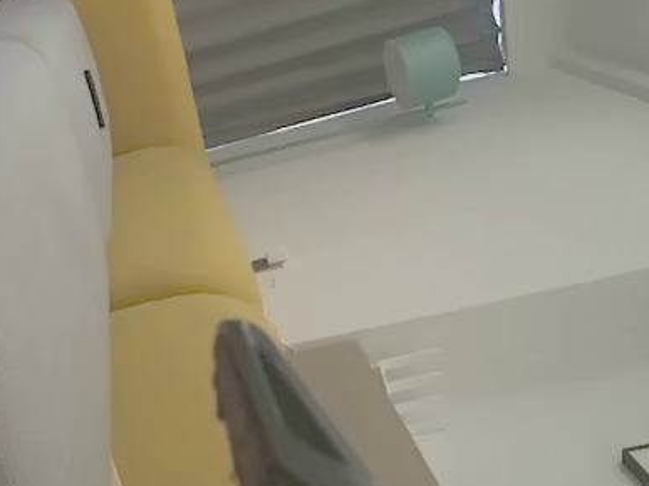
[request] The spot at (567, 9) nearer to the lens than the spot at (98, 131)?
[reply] no
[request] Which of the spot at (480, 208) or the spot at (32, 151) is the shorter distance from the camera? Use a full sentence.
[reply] Measured from the camera, the closer of the spot at (480, 208) and the spot at (32, 151) is the spot at (32, 151).
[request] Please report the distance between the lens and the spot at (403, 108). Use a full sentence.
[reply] From the viewpoint of this photo, the spot at (403, 108) is 3.96 metres away.
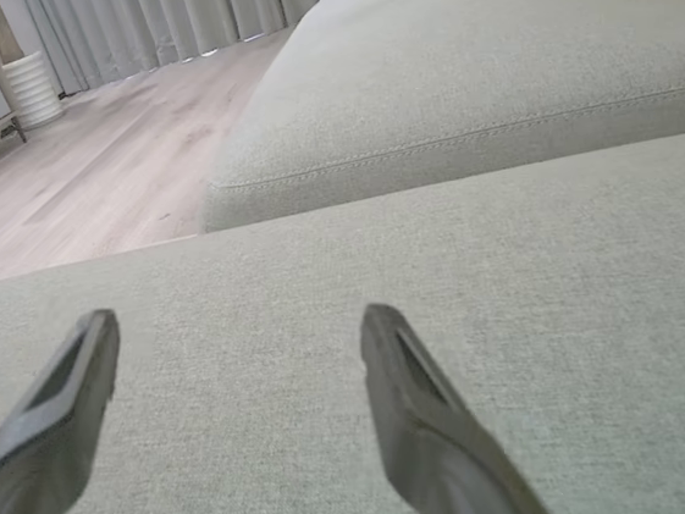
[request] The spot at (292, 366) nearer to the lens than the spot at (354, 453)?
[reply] no
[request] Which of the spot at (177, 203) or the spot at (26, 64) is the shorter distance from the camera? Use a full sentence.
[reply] Measured from the camera, the closer of the spot at (177, 203) and the spot at (26, 64) is the spot at (177, 203).
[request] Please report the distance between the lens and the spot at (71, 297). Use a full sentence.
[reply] From the viewpoint of this photo, the spot at (71, 297) is 0.36 metres away.
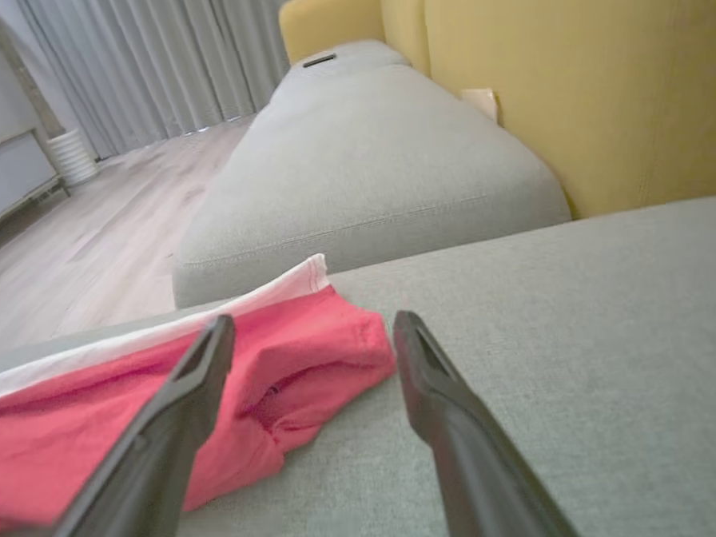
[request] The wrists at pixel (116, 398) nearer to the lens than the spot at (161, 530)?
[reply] no
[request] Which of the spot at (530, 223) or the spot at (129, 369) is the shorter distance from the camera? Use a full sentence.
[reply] Measured from the camera, the closer of the spot at (530, 223) and the spot at (129, 369) is the spot at (129, 369).
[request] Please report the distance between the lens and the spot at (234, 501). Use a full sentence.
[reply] From the viewpoint of this photo, the spot at (234, 501) is 0.18 metres away.
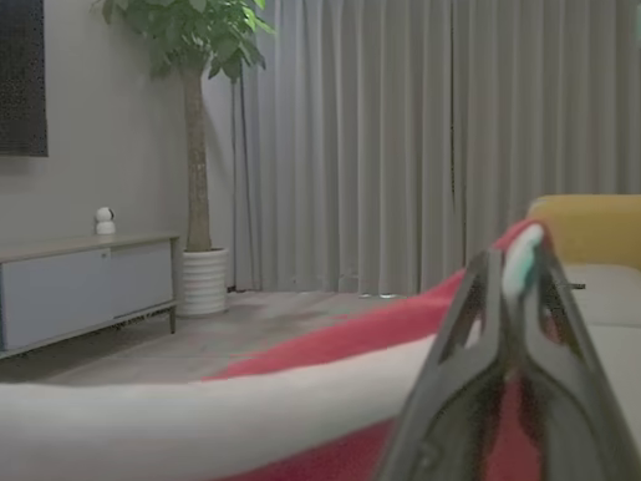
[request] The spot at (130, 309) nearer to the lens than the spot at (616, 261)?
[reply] no
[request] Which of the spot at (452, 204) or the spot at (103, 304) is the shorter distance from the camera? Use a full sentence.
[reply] Measured from the camera, the closer of the spot at (452, 204) and the spot at (103, 304) is the spot at (103, 304).
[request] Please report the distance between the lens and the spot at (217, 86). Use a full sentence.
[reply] From the viewpoint of this photo, the spot at (217, 86) is 4.24 metres away.
